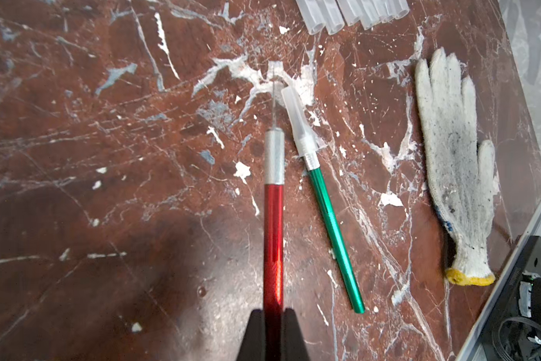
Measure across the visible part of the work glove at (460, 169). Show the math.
True size ~ 21.8 cm
Opposite edges: (447, 56), (475, 284)
Size in pixels = sqrt((475 - 447)**2 + (284 - 56)**2) = 230 px
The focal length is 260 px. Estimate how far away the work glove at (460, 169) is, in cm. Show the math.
Depth = focal length * true size / size in pixels = 260 * 21.8 / 230 = 24.6 cm
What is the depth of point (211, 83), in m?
0.143
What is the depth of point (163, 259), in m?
0.121
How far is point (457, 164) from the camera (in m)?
0.266
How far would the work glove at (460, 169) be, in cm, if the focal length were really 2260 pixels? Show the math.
Depth = focal length * true size / size in pixels = 2260 * 21.8 / 230 = 214.2 cm
